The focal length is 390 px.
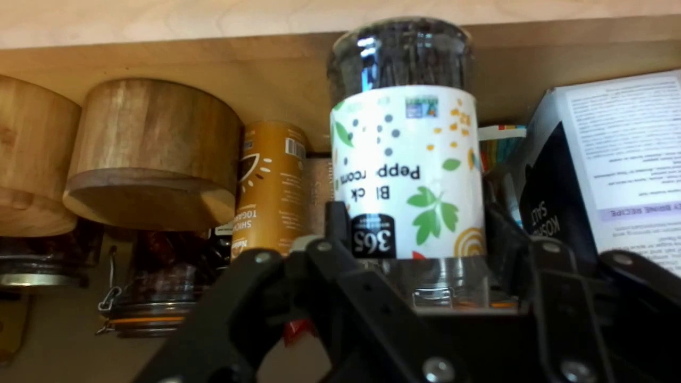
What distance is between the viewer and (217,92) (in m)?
0.23

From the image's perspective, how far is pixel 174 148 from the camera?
0.699 feet

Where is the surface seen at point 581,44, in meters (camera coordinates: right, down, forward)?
(0.123, -0.076, 0.201)

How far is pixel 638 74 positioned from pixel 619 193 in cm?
7.8

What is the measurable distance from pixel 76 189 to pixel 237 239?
8.9 cm

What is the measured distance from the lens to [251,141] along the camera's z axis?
0.873 ft

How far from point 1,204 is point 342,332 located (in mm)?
203

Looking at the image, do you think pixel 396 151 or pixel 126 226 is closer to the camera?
pixel 396 151

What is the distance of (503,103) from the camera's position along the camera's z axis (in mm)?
260

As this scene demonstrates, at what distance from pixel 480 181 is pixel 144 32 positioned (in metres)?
0.17

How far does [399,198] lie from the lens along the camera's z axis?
14.5 cm

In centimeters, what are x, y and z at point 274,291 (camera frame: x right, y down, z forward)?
(-2.0, 2.8, 11.2)

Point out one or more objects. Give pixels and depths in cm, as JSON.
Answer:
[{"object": "bottle", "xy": [404, 175], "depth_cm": 14.7}, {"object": "salt box", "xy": [617, 175], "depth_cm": 21.7}]

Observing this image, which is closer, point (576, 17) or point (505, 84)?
point (576, 17)

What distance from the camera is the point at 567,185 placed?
23.4 cm

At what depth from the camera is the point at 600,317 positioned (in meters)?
0.12

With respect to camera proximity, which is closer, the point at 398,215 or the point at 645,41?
the point at 398,215

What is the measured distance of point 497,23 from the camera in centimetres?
18.4
